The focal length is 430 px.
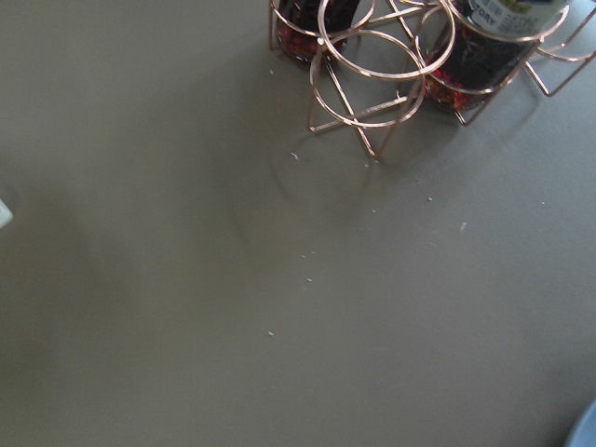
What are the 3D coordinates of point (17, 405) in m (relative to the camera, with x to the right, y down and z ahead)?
(-0.192, 0.122, 0.293)

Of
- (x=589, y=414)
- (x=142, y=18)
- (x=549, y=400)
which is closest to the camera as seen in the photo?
(x=589, y=414)

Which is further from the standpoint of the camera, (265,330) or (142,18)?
(142,18)

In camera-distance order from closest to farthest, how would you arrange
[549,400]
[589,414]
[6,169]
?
[589,414]
[549,400]
[6,169]

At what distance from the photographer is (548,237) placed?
1.160ft

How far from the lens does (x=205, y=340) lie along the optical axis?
0.314m

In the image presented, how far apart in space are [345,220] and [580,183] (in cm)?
20.8

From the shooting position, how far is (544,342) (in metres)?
0.328

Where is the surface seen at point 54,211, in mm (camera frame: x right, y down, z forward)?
(-189, -11, 336)

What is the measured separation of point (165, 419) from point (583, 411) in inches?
11.84

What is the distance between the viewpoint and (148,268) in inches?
12.88

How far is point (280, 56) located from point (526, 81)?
0.227 m

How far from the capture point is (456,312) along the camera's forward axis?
33.1cm

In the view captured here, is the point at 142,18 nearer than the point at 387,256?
No

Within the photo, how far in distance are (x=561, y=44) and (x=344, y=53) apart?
0.692 ft

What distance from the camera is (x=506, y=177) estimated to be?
36.7cm

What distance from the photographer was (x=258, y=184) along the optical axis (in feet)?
1.157

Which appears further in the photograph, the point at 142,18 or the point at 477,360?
the point at 142,18

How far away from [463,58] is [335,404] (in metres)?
0.270

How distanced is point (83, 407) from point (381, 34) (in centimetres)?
38.7

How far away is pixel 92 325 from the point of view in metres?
0.312

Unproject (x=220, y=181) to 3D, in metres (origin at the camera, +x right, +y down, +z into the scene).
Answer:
(-0.063, -0.036, 0.352)

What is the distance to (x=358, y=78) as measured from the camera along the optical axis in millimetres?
387
